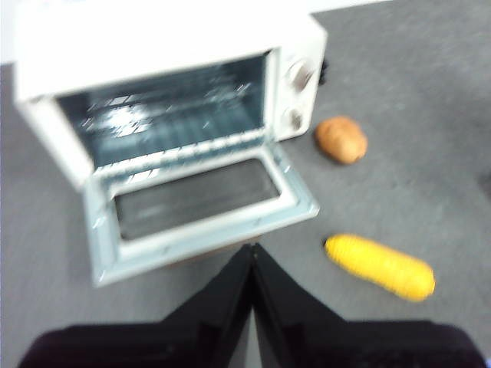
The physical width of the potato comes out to 6.7 cm.
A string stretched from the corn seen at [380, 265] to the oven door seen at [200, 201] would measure 26.3 cm.
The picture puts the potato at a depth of 52.8 cm.
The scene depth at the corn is 43.1 cm.
